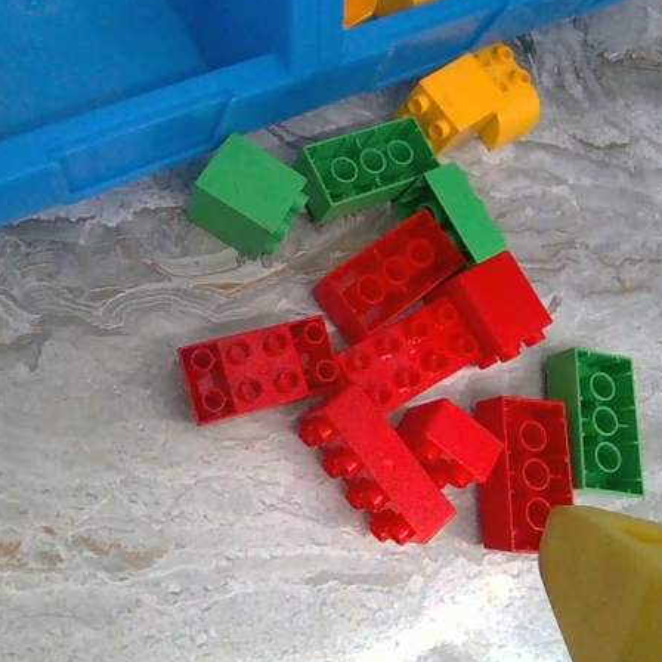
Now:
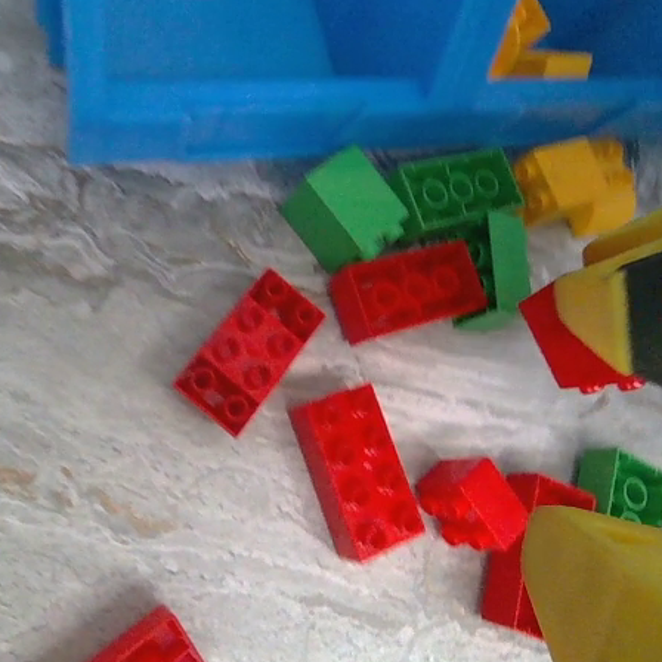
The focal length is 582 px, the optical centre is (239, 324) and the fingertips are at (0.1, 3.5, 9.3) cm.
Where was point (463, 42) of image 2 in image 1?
[305, 4]
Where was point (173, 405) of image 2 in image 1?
[134, 436]
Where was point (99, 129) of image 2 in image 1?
out of view
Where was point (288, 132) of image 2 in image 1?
[168, 141]
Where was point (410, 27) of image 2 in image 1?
[255, 1]
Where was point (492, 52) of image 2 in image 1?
[340, 5]
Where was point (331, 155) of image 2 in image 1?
[217, 150]
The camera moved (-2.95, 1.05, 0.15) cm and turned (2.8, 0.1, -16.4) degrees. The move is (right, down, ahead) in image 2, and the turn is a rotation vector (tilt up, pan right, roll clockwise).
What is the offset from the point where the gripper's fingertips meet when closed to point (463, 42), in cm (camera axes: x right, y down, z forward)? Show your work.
Same point in image 1: (305, 4)
Lens distortion: small
With the camera's turn undone = (305, 4) rotated by (-2.8, -0.1, 16.4) degrees = (384, 70)
Disparity in x = 384 − 463 = -79 px
Pixels from centre = 384 − 239 = 145 px
Depth = (focal length × move right − pixels from centre × move ahead) ÷ disparity = (582 × (-2.95) − 145 × 0.15) ÷ (-79) = (-1716.9 − 21.75) ÷ (-79) = -1738.65 ÷ (-79) = 22.0 cm
Right of the camera ≈ 8.6 cm
Down from the camera ≈ -10.8 cm
Offset = (right, down, depth) − fingertips = (8.6, -10.8, 22.0) − (0.1, 3.5, 9.3) = (8.5, -14.3, 12.7) cm
Between the fingers? no
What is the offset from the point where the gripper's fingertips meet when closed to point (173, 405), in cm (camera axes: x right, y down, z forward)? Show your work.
Same point in image 1: (134, 436)
Lens distortion: small
With the camera's turn undone = (134, 436) rotated by (-2.8, -0.1, 16.4) degrees = (100, 431)
Disparity in x = 100 − 173 = -73 px
Pixels from centre = 100 − 239 = -139 px
Depth = (focal length × move right − pixels from centre × move ahead) ÷ disparity = (582 × (-2.95) − (-139) × 0.15) ÷ (-73) = (-1716.9 − (-20.85)) ÷ (-73) = -1696.05 ÷ (-73) = 23.2 cm
Right of the camera = (x − centre x) × depth ÷ focal length = (173 − 239) × 23.2 ÷ 582 = -2.6 cm
Down from the camera = (y − centre y) × depth ÷ focal length = (405 − 324) × 23.2 ÷ 582 = 3.2 cm
Offset = (right, down, depth) − fingertips = (-2.6, 3.2, 23.2) − (0.1, 3.5, 9.3) = (-2.7, -0.3, 13.9) cm
Between the fingers? no
